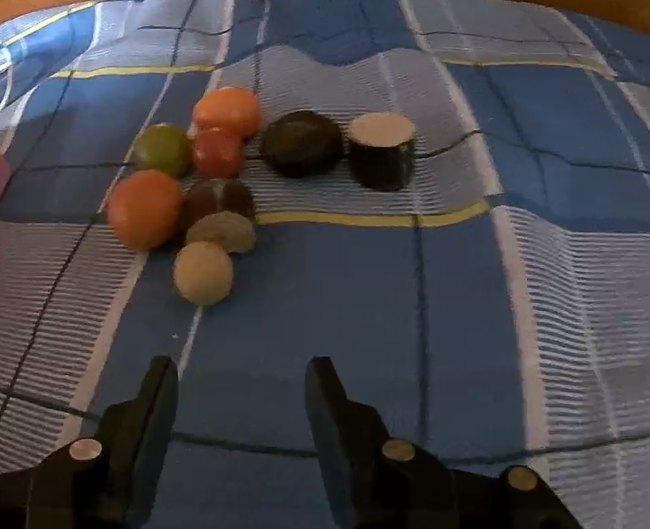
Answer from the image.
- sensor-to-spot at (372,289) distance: 18cm
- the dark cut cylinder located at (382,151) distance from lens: 19cm
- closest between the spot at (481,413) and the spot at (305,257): the spot at (481,413)
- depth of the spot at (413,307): 17cm
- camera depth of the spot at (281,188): 21cm
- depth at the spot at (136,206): 18cm
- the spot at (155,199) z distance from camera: 18cm
